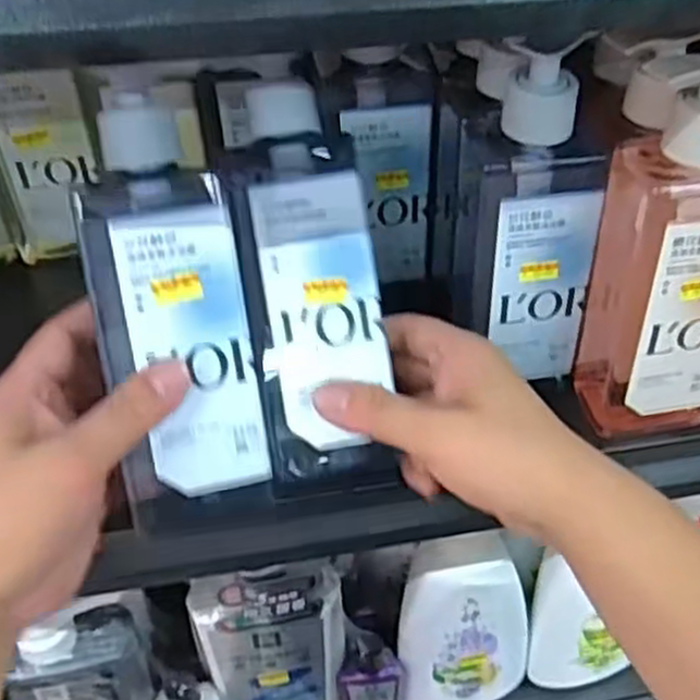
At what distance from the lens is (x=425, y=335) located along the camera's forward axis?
0.44 metres

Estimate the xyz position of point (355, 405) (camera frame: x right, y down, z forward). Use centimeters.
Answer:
(0.3, 2.6, 40.5)

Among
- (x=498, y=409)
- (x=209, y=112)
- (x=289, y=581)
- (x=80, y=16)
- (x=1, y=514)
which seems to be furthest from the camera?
(x=289, y=581)

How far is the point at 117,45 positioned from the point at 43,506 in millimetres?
193

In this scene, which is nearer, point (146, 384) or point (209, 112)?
point (146, 384)

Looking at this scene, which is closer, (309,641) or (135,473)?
(135,473)

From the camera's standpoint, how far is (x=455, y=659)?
66.7cm

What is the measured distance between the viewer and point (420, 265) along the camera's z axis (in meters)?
0.57

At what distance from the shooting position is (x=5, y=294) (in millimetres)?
680

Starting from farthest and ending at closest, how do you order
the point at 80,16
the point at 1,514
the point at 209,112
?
the point at 209,112 → the point at 1,514 → the point at 80,16

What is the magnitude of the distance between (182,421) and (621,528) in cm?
20.4

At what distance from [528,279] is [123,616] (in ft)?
1.20

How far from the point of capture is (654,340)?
428mm

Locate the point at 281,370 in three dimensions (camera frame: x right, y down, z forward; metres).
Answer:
(-0.034, 0.010, 0.423)

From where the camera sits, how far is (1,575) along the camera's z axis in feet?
1.16

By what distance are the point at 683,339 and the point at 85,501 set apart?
0.30 m

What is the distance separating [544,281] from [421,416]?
0.365ft

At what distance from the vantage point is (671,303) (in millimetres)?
409

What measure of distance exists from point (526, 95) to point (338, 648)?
1.424ft

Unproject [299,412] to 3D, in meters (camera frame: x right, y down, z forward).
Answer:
(-0.024, 0.031, 0.425)

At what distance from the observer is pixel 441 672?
0.67m

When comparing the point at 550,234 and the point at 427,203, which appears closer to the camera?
the point at 550,234

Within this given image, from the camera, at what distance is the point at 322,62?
479mm
